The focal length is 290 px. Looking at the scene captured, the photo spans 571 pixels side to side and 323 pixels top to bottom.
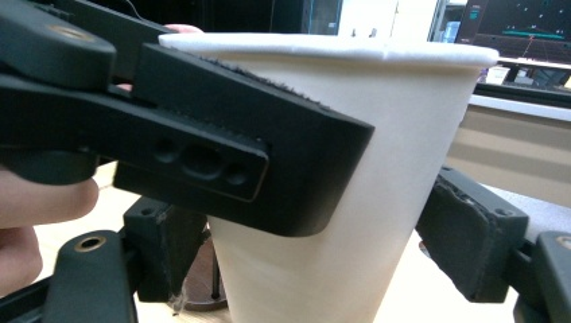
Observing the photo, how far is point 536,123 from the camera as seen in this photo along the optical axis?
3.890 ft

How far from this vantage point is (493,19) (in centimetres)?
142.2

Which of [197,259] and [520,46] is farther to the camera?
[520,46]

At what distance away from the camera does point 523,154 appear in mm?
1239

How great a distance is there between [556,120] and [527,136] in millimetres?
107

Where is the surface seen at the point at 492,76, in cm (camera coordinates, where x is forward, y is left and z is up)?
(126.5, -90.4, 37.2)

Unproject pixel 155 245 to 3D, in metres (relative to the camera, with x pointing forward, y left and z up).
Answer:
(0.064, 0.028, -0.018)

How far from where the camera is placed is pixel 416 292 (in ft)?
1.042

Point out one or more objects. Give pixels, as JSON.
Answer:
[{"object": "cup", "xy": [376, 135]}]

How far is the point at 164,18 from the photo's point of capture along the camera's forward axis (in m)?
1.271

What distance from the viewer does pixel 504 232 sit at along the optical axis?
0.064m

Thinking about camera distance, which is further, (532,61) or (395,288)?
(532,61)

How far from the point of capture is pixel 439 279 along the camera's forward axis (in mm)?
339

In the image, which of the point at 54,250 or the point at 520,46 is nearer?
the point at 54,250

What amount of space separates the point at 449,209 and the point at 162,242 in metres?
0.070

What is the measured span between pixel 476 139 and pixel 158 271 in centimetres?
152.8

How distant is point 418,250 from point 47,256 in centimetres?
44.2

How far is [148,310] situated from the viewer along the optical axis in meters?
0.273
